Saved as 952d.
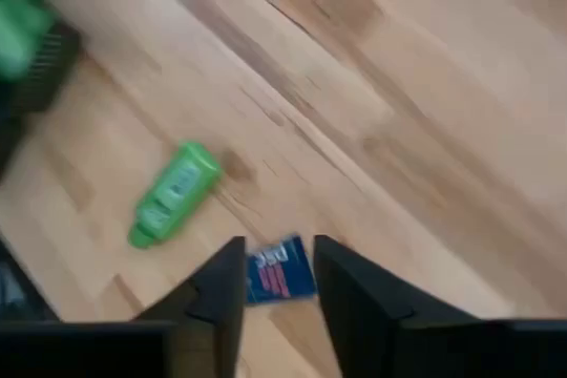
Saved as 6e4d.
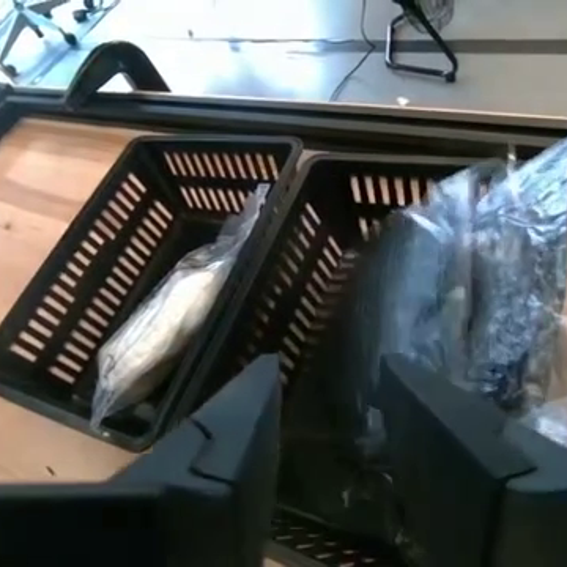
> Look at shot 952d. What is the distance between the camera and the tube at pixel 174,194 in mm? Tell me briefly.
I'd say 266 mm.
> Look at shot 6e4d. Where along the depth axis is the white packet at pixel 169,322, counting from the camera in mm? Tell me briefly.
Looks like 201 mm.
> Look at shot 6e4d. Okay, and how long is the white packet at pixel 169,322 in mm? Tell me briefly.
Roughly 95 mm.
